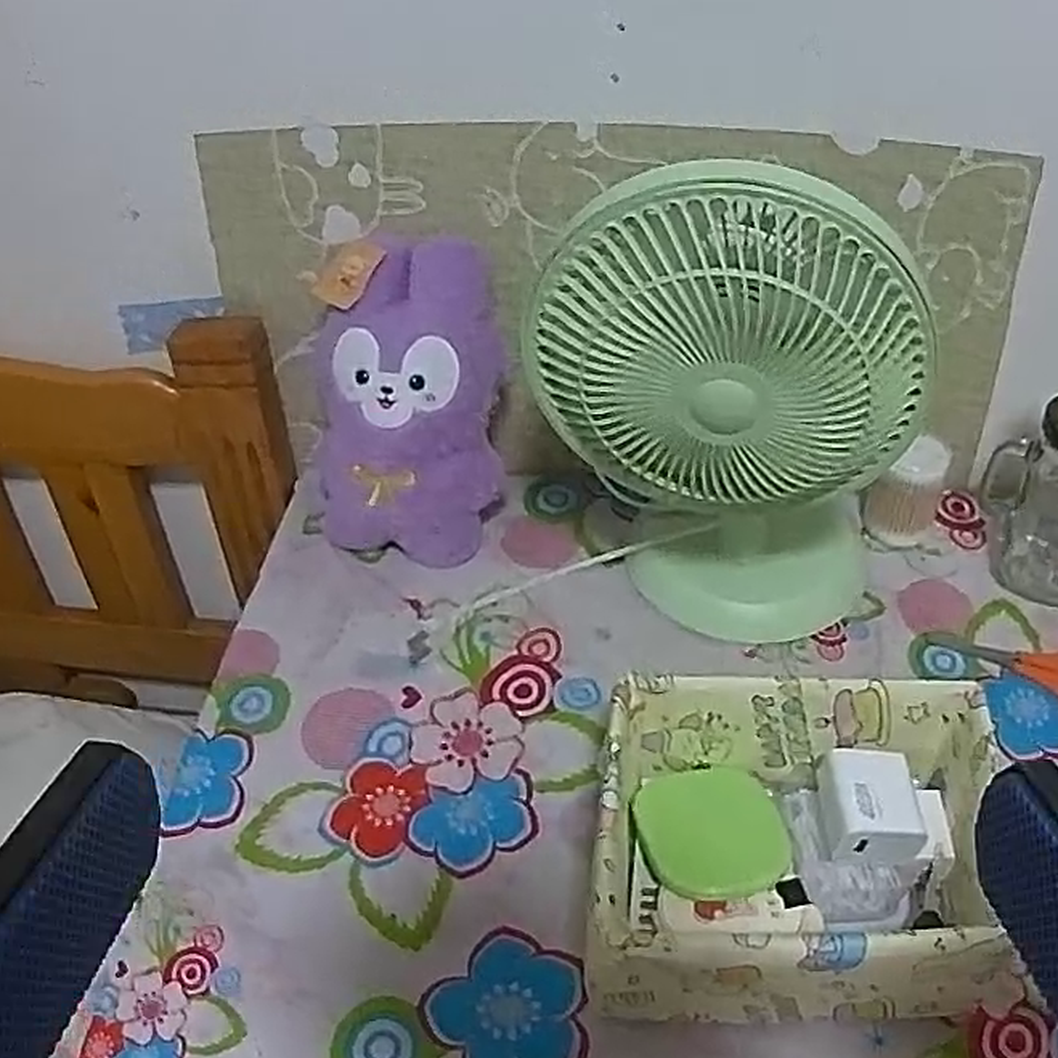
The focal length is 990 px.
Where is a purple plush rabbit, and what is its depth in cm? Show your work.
Location: (410, 365)
Opposite edges: (410, 244), (410, 557)
Size in pixels = 557 - 244 = 313 px
True size: about 22.1 cm
Distance = focal length * true size / size in pixels = 990 * 22.1 / 313 = 69.9 cm
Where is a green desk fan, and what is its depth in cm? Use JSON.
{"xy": [731, 336], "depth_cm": 46.1}
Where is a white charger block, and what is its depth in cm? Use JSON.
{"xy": [866, 785], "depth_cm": 46.7}
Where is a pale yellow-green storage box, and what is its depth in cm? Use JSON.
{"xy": [642, 973], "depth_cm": 38.6}
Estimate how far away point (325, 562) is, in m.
0.714
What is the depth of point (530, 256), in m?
0.687
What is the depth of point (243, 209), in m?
0.674
